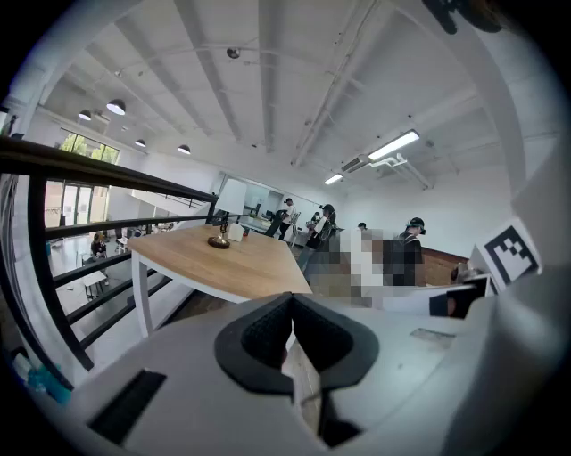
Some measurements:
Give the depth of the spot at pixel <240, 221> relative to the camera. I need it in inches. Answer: around 97.2 in
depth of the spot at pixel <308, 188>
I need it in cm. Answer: around 553.0 cm
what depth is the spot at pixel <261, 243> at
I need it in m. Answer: around 1.129 m
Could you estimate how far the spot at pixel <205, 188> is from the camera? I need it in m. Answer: around 5.078 m
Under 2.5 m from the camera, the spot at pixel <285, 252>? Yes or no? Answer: yes
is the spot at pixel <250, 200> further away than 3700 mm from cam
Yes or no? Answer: yes
